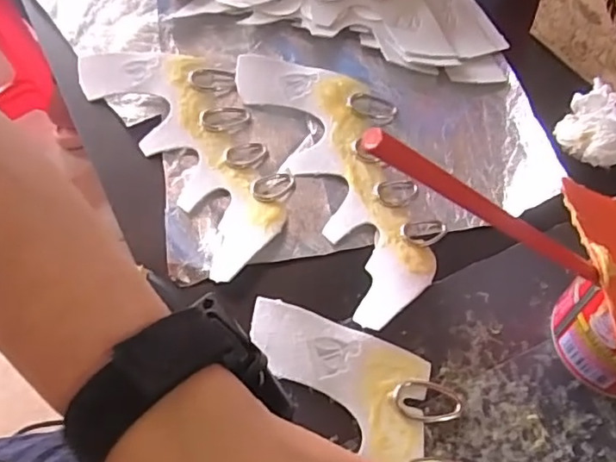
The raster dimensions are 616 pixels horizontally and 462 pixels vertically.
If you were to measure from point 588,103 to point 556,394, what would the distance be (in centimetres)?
19.3

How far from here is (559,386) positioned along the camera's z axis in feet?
0.956

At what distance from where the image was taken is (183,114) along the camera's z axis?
1.292 ft

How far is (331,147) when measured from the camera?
375mm

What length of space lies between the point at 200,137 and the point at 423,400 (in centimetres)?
21.5

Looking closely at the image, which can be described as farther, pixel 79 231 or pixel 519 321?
pixel 519 321

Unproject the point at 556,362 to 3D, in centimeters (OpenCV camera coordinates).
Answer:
(12.9, 6.8, 29.8)

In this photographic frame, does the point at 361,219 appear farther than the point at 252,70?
No

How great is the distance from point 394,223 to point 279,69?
0.145m

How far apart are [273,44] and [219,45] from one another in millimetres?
41

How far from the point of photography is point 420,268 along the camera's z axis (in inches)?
12.65

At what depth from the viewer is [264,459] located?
0.200 m

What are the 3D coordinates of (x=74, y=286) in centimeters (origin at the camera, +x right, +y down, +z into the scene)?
(-8.4, 2.0, 21.4)

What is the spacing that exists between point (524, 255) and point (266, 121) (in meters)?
0.190

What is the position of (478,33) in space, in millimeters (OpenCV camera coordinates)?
(126, -146, 426)

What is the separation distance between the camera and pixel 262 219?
34.2 centimetres

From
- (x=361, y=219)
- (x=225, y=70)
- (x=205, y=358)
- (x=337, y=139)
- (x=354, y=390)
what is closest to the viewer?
(x=205, y=358)

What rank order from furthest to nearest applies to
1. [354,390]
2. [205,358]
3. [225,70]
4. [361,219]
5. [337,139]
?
[225,70] → [337,139] → [361,219] → [354,390] → [205,358]

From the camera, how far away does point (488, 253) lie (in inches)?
13.04

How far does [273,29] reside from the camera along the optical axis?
442mm

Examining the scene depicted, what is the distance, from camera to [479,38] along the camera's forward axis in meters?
0.423

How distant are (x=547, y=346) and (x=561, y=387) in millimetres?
22

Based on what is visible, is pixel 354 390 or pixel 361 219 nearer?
pixel 354 390
